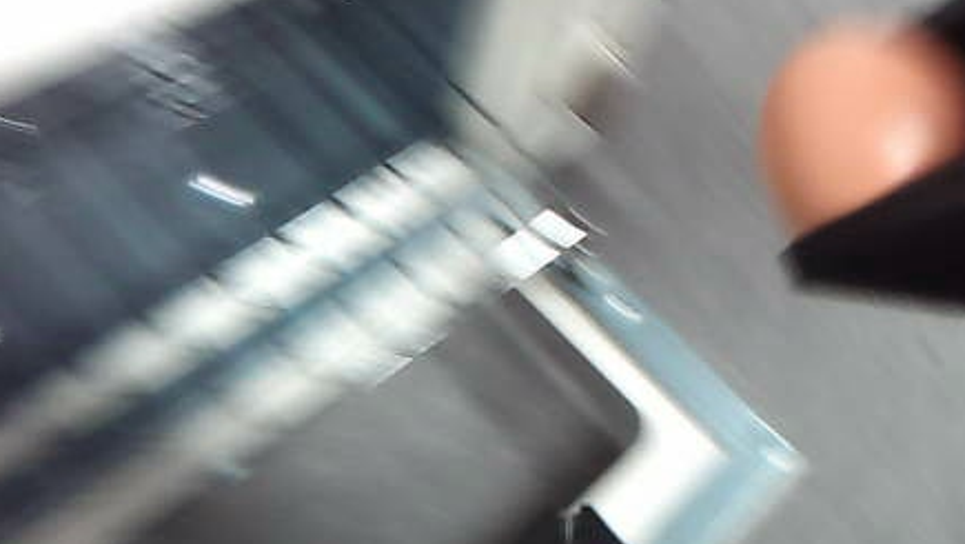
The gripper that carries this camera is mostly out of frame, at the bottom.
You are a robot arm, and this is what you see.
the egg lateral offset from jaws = 4.4 centimeters right
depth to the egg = 15.0 centimeters
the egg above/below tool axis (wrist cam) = 4.5 centimeters up
